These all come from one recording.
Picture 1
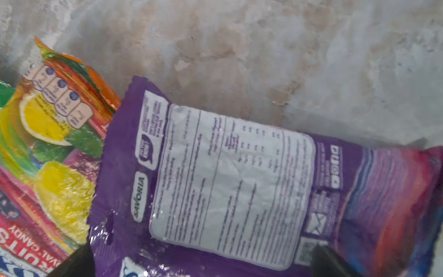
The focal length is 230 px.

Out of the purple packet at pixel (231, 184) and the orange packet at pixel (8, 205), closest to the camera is the purple packet.
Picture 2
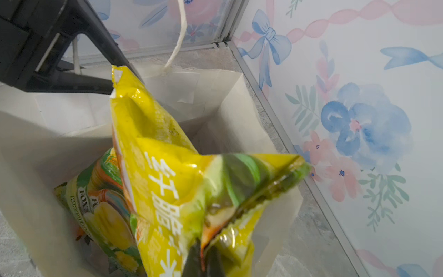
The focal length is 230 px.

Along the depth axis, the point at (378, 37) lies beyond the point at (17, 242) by 2.8 in.
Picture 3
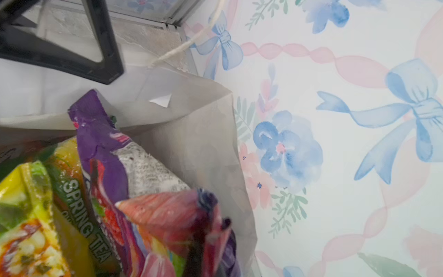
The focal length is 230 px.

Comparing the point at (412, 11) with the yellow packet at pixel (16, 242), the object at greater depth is the point at (412, 11).
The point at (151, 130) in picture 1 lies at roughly 3.6 in from the camera.
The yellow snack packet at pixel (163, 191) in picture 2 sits 3.5 in from the camera.
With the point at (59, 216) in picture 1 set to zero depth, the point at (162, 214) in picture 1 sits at -0.9 in.
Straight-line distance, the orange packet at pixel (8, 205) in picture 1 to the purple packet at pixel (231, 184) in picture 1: 4.7 in.
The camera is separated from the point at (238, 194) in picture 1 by 3.7 in.
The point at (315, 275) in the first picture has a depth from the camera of 4.0 in.
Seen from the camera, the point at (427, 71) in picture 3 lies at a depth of 13.6 in.
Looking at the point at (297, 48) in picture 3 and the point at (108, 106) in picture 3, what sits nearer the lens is the point at (108, 106) in picture 3.
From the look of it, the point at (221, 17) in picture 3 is 21.2 in from the camera.
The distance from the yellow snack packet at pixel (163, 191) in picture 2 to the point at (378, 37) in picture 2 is 17.2 in.
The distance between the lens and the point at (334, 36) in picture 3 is 16.0 in.
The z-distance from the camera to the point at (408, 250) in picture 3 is 15.6 in.
